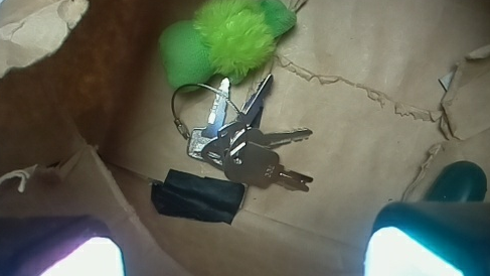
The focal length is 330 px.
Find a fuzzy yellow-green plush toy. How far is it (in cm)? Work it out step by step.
Location: (231, 34)
Opposite edges: (159, 45), (280, 36)
Span in the image = √((280 - 159)² + (45 - 36)²) = 121 px
Actual span ≈ 6.6 cm
Distance = focal length × actual span / span in the image = 330 × 6.6 / 121 = 18.0 cm
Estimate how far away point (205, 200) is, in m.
0.204
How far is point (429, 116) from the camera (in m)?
0.187
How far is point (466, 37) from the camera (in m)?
0.181
